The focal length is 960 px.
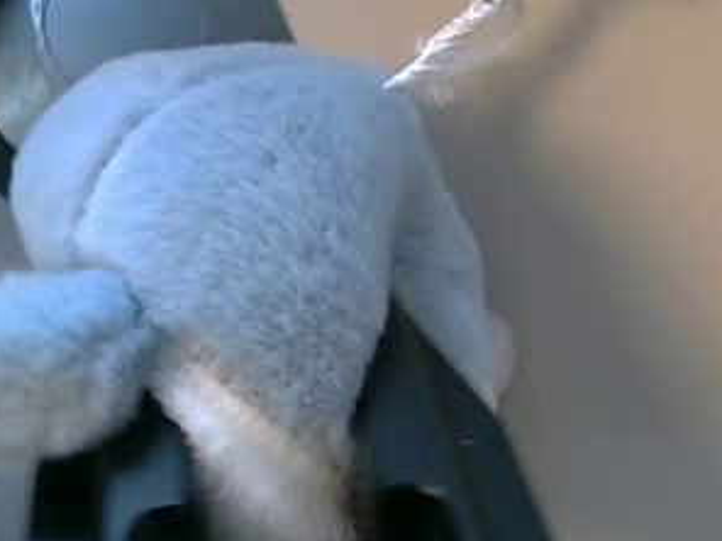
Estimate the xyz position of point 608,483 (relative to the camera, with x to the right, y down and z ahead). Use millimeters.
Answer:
(48, 41, 196)

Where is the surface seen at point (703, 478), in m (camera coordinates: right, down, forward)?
(0.062, 0.038, 0.186)

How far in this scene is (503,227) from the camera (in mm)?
201

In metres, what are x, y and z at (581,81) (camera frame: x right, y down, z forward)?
(0.042, -0.037, 0.190)

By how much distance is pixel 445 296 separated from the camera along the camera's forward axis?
12.7 cm

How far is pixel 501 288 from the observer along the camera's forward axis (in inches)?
8.01

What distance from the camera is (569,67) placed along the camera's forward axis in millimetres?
191

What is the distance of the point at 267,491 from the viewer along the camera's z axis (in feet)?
0.306

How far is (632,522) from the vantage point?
0.637 feet

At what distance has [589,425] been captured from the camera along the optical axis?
7.73 inches

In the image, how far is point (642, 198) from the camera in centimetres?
18.6

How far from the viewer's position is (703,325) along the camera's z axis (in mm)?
183
